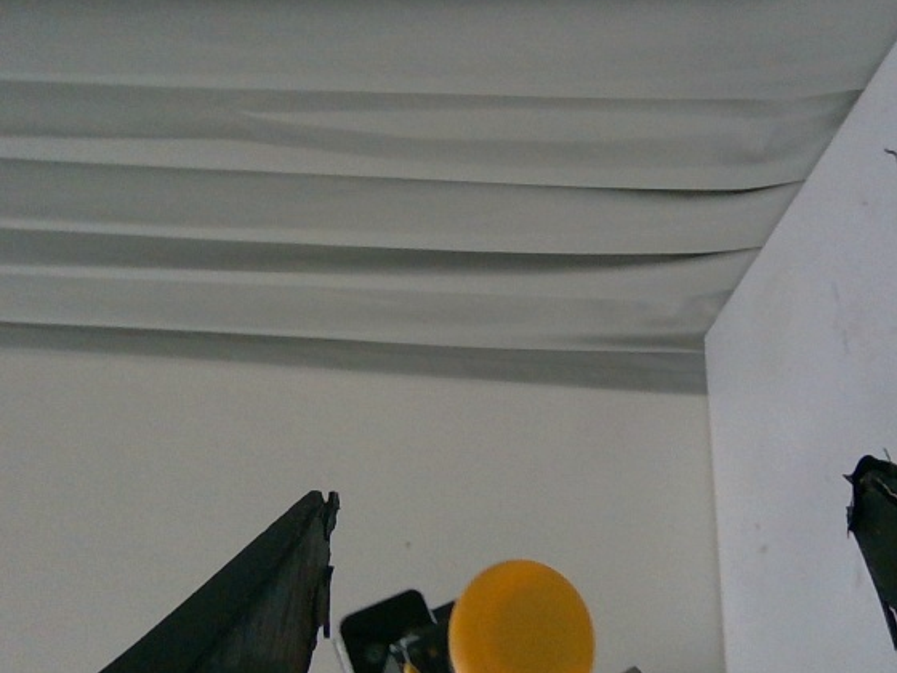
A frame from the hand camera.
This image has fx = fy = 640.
Query: If the hand keeps moving straight where it points, how far until the fingertips are level with the yellow button seen at <521, 632>?
Result: 1.0 inches.
Query: What's the planar correction from the current tool axis to the yellow button seen at <521, 632>?
Result: 0.2 inches left; 2.7 inches down.
